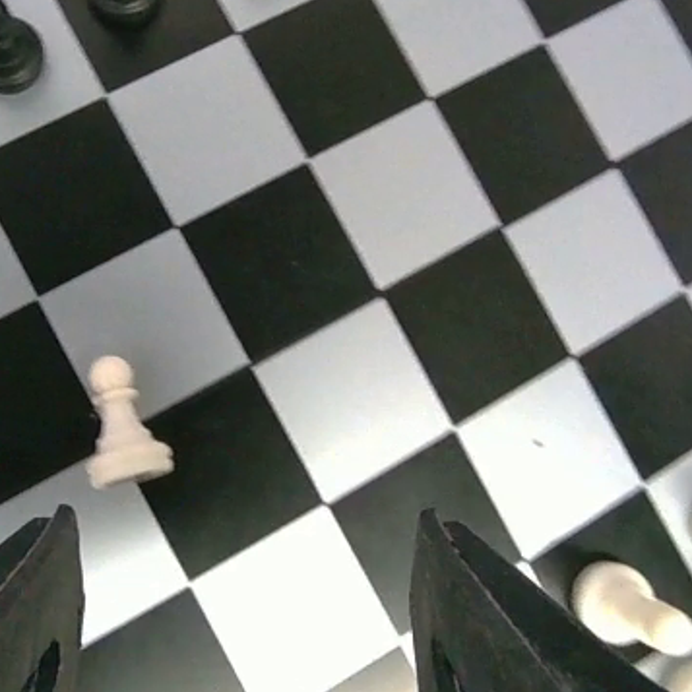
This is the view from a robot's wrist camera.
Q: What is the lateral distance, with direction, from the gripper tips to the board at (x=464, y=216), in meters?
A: Right 0.046m
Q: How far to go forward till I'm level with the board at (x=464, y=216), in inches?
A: 3.4in
